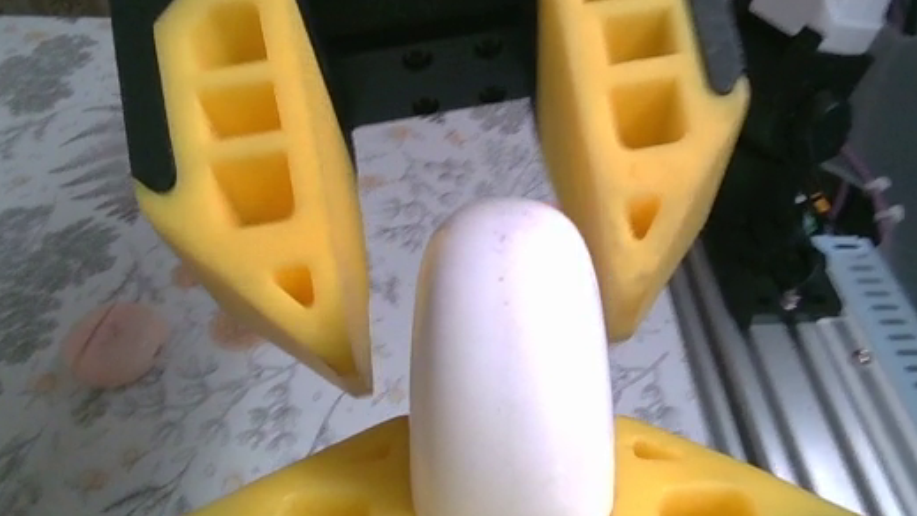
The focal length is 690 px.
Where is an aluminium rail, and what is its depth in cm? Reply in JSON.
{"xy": [847, 361], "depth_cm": 40.0}
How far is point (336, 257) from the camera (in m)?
0.096
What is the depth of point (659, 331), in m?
0.410
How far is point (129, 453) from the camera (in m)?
0.339
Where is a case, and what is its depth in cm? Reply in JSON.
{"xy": [511, 379], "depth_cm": 6.1}
